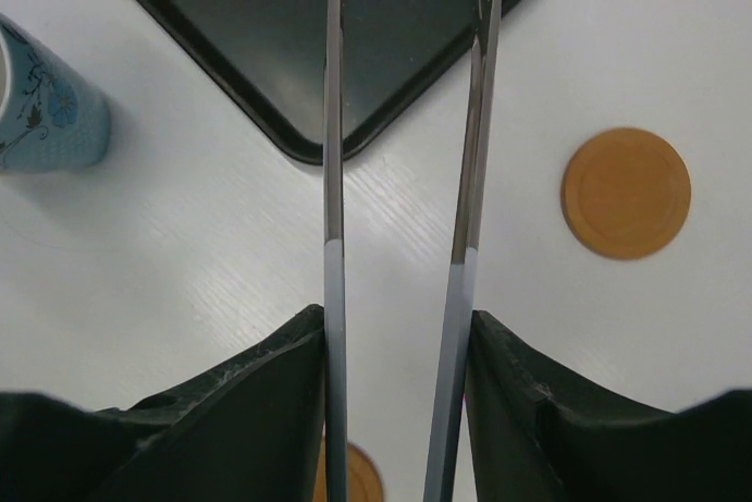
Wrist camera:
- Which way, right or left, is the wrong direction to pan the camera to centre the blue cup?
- right
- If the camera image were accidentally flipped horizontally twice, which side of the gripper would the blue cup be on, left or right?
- left
